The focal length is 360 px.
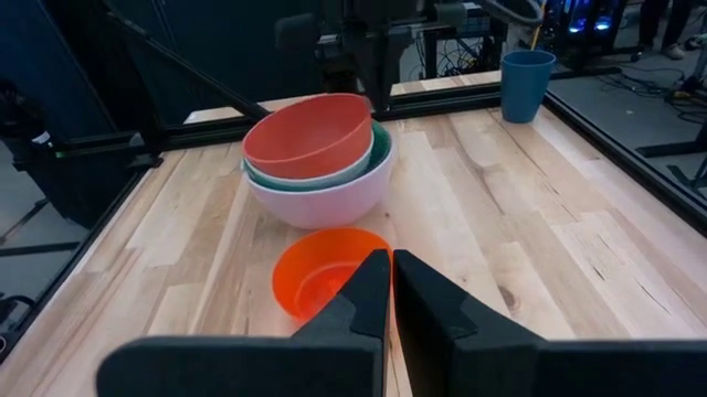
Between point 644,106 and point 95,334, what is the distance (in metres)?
3.457

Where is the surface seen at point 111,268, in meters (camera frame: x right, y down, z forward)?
(-0.302, 0.083, 0.439)

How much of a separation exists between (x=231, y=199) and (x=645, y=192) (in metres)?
0.550

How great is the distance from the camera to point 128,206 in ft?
1.787

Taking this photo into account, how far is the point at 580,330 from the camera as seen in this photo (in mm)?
308

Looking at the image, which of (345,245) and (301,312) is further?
(345,245)

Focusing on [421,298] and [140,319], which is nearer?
[421,298]

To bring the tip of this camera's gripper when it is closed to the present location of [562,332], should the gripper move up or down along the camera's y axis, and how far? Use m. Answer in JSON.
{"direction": "down", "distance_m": 0.096}

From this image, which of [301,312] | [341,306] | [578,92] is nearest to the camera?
[341,306]

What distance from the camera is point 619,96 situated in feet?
9.330

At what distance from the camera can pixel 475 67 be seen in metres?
2.728

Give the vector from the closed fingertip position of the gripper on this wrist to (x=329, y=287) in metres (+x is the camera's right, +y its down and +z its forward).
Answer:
(-0.037, 0.072, 0.268)

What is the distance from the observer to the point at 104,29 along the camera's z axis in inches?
21.51

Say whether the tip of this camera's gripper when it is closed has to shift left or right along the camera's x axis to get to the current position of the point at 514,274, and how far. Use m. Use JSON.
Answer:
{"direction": "right", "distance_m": 0.151}

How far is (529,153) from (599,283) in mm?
246

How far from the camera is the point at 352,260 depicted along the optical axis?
1.301ft

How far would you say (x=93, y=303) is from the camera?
396mm

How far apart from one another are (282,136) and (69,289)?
0.309 meters

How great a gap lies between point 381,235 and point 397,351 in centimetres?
14.9

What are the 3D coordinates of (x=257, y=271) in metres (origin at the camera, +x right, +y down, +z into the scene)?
(-0.111, 0.080, 0.407)

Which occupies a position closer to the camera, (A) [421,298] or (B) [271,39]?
(A) [421,298]

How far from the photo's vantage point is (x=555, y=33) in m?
3.403

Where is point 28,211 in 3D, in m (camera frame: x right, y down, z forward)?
(-2.224, 0.067, 2.410)

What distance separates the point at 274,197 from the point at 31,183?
131.68 inches

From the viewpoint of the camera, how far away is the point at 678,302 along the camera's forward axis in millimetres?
317

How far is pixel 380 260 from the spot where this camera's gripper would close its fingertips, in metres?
0.015

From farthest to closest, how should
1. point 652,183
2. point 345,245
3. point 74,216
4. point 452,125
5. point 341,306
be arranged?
point 74,216
point 452,125
point 652,183
point 345,245
point 341,306
